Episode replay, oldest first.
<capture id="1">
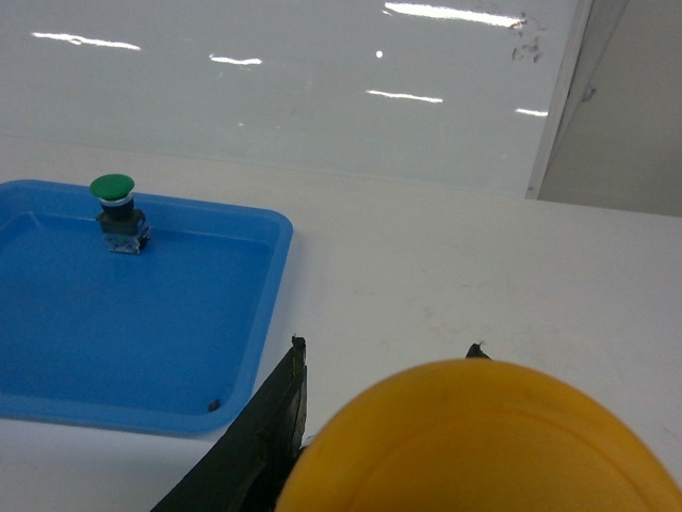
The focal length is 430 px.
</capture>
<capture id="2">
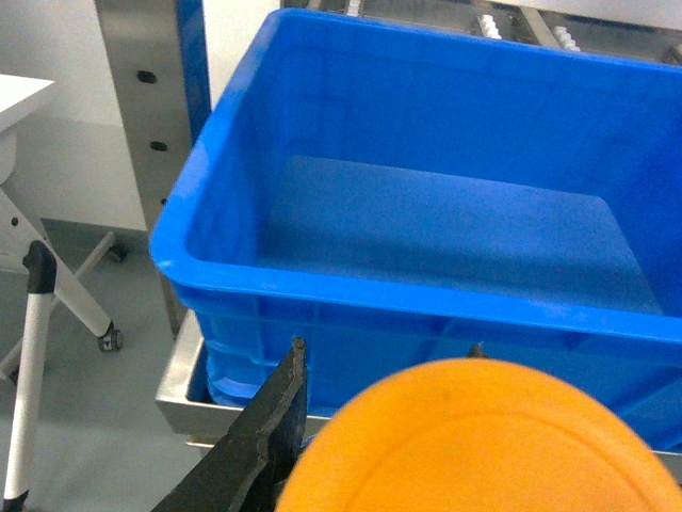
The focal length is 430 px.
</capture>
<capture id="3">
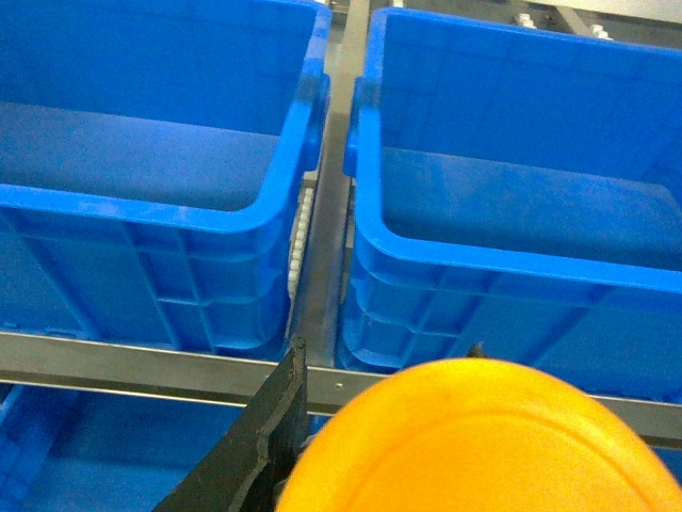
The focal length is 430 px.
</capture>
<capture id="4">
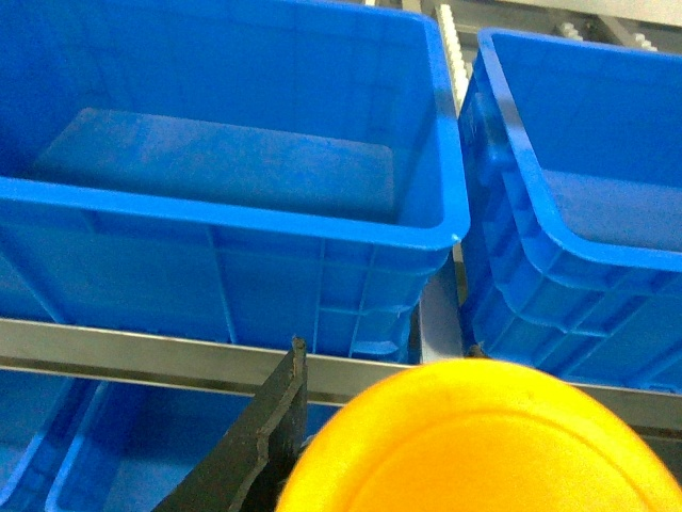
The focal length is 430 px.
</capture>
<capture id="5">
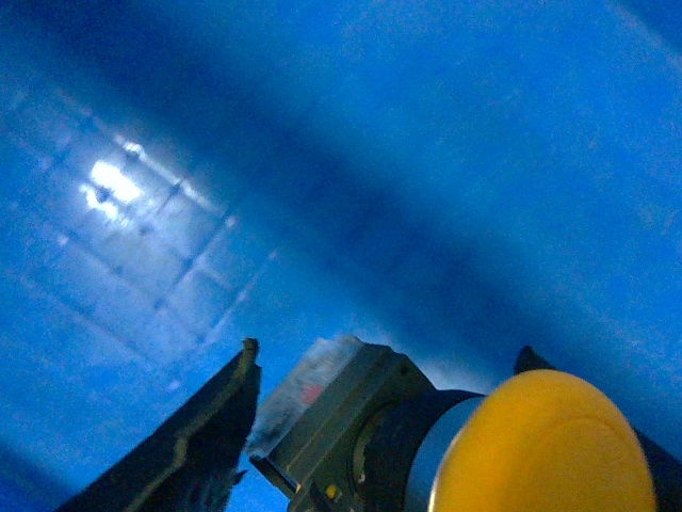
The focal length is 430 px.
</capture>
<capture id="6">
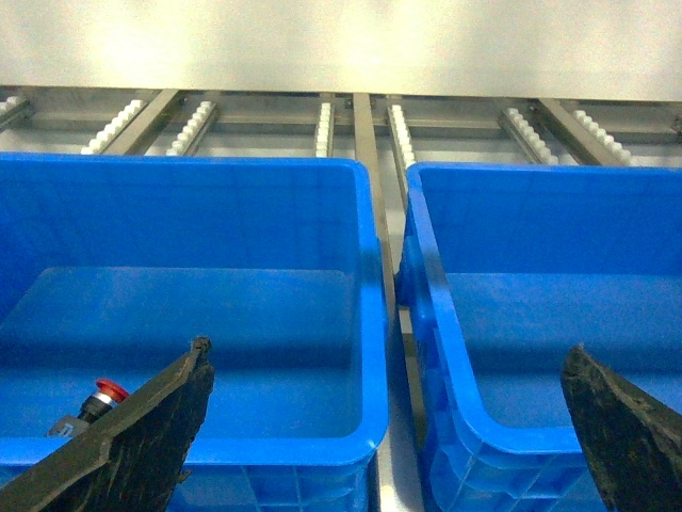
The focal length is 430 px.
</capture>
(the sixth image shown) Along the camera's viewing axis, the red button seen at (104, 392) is 39.5 cm out.
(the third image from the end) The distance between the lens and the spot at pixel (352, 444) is 6.6 cm.
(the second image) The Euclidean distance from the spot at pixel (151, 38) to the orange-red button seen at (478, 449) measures 29.4 cm.
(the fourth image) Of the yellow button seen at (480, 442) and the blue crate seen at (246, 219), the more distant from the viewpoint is the blue crate.
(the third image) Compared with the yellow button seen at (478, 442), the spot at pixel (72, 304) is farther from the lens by 21.4 cm.
